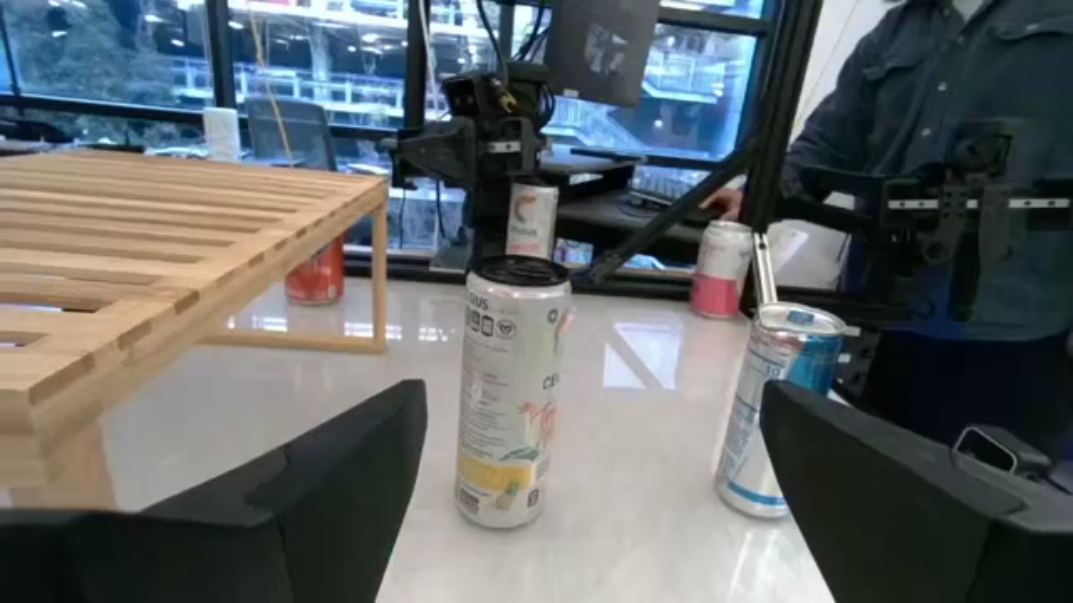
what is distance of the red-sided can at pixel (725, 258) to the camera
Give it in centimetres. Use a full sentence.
The red-sided can at pixel (725, 258) appears at a camera distance of 70.1 centimetres.
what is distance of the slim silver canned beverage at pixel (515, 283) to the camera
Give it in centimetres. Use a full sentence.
The slim silver canned beverage at pixel (515, 283) appears at a camera distance of 27.5 centimetres.
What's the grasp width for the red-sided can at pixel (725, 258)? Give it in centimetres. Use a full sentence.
The estimated width of the red-sided can at pixel (725, 258) is 6.2 centimetres.
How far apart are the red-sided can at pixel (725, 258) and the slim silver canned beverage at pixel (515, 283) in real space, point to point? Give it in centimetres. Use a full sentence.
The red-sided can at pixel (725, 258) and the slim silver canned beverage at pixel (515, 283) are 49.7 centimetres apart.
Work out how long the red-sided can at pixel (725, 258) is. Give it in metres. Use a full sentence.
Measured along its longest side, the red-sided can at pixel (725, 258) is about 0.123 metres.
